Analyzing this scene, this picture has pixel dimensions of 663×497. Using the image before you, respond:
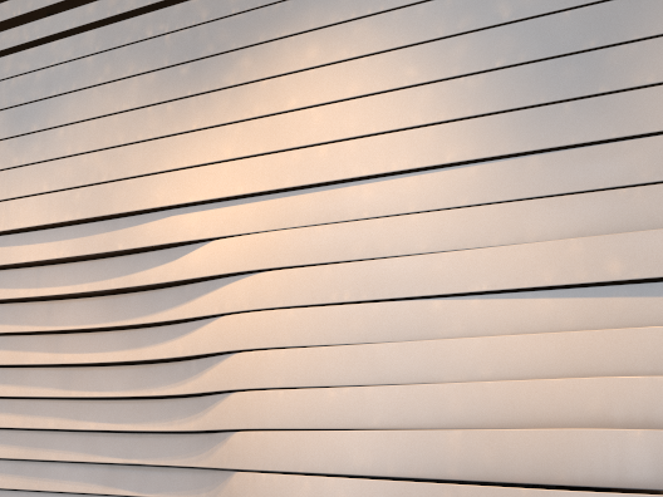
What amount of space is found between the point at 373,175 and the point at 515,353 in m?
1.13

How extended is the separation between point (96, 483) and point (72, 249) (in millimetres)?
1411

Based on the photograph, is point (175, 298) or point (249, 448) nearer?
point (249, 448)

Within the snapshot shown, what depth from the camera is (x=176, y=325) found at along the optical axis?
5549mm

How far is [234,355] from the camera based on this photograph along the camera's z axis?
5.08 metres

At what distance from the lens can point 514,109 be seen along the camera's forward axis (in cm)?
439

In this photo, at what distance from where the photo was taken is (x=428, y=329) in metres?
4.39

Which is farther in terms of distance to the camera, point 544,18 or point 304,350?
point 304,350

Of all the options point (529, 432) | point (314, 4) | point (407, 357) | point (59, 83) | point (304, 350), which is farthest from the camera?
point (59, 83)

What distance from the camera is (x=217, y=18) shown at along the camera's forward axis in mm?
5455

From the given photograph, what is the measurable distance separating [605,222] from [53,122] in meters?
3.29

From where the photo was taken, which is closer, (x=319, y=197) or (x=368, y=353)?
(x=368, y=353)

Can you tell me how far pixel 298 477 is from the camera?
4349 millimetres

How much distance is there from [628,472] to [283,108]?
2568 millimetres

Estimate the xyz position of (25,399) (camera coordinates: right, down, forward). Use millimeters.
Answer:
(-1792, 888, 6439)

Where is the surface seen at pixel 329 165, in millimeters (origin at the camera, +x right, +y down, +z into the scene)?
(-8, -361, 4866)

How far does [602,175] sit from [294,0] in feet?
5.90

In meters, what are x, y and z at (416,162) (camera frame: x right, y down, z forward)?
(0.35, -0.35, 4.59)

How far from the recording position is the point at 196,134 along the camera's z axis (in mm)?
5395

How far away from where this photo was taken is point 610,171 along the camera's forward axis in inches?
160

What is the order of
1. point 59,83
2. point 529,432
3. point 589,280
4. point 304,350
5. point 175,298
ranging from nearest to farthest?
point 529,432, point 589,280, point 304,350, point 175,298, point 59,83

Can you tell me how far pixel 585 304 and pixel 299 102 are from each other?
1716 millimetres

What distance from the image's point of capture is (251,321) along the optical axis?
5.00 meters
